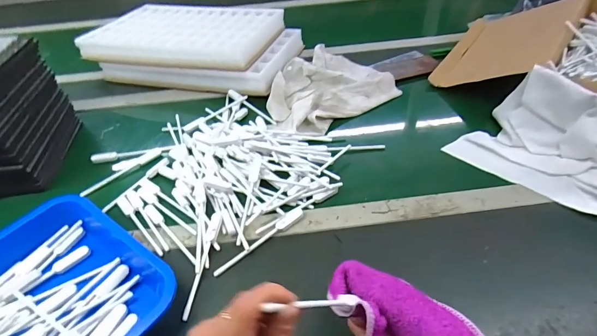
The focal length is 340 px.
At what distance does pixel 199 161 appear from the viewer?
579 millimetres

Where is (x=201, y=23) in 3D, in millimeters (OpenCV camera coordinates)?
(-230, -344, 818)

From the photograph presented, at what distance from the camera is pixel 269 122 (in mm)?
667

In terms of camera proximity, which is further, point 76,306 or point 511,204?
point 511,204

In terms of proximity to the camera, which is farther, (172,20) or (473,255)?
(172,20)

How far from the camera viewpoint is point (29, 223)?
46.4 centimetres

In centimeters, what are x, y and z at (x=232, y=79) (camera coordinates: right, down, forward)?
(-13.6, -18.2, 71.3)

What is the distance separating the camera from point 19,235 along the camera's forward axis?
45.7 cm

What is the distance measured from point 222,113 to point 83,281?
1.233 ft

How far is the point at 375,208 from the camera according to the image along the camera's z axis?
497 millimetres

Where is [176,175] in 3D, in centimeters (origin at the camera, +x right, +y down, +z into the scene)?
(-20.0, 1.2, 56.5)

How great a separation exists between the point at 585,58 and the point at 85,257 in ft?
2.874

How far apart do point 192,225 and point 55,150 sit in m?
0.320

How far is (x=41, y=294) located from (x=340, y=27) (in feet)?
3.288

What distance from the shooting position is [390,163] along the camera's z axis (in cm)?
57.1

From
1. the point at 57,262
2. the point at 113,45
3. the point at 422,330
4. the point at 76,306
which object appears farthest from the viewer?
the point at 113,45

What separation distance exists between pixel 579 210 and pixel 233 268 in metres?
0.473

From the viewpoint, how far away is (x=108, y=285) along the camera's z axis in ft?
1.399

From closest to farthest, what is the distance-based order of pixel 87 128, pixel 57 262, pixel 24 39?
pixel 57 262 < pixel 24 39 < pixel 87 128

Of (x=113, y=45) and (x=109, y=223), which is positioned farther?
(x=113, y=45)

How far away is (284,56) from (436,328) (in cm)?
64.5

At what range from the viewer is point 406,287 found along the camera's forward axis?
0.328 meters

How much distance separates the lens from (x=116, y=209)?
52.7cm
